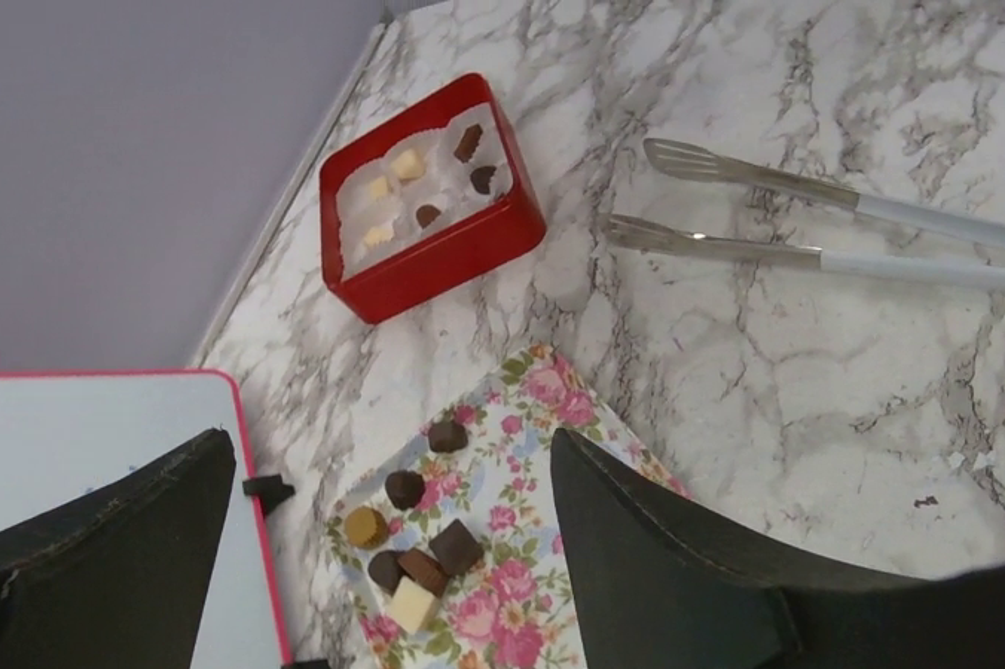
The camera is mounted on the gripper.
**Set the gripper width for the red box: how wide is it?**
19.6 centimeters.

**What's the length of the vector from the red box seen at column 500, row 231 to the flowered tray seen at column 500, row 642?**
29.6 centimeters.

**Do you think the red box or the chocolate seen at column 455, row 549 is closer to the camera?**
The chocolate.

